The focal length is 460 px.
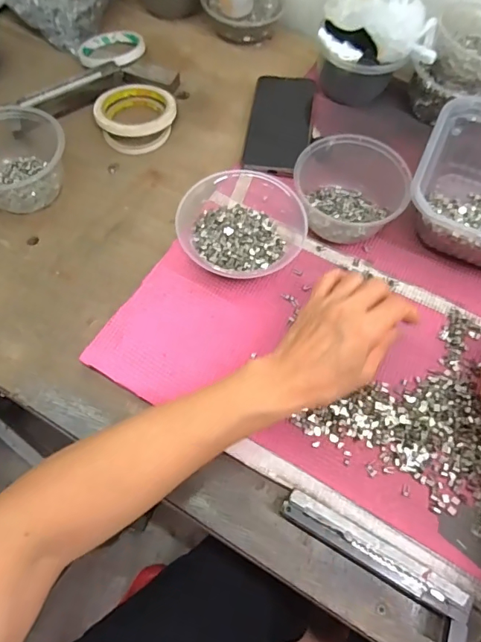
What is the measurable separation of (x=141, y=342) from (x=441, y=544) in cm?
30.7

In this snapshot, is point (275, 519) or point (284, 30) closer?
point (275, 519)

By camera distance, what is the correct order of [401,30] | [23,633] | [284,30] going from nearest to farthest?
[23,633]
[401,30]
[284,30]

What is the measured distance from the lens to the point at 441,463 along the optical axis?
0.397 m

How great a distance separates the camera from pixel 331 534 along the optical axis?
357 millimetres

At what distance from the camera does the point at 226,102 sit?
0.599 m

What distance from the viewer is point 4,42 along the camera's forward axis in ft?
1.932

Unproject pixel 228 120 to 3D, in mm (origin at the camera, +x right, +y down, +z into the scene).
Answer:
(-15, -253, 587)

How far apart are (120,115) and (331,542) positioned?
0.522 m

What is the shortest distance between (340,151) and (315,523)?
1.269 ft

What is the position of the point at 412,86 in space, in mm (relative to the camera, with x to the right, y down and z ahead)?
(211, -288, 570)

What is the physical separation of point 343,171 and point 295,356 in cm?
27.0

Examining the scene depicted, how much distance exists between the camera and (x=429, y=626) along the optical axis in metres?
0.358

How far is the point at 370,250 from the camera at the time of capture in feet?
1.614

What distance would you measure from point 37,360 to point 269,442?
0.231 m

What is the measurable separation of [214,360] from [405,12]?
43.4cm

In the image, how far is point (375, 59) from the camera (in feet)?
1.737

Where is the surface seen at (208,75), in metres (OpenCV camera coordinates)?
(-0.043, -0.326, 0.617)

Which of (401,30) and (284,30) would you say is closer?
(401,30)

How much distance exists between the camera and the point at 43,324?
455mm

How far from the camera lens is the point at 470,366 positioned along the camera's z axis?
438 millimetres

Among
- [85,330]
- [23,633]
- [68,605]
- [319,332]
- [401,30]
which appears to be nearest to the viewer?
[23,633]
